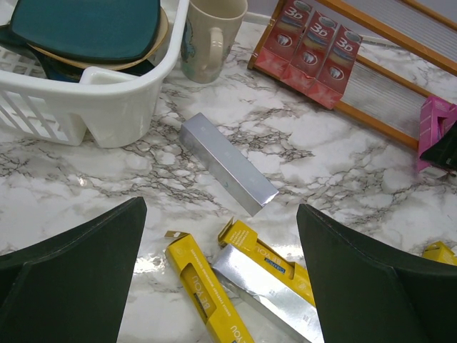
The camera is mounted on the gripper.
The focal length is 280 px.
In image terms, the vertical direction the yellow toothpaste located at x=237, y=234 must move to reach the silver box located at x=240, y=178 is up.
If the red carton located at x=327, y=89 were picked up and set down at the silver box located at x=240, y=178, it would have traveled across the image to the left.
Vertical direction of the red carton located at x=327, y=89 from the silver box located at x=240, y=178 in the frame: up
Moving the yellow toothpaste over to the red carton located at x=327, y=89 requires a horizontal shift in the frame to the right.
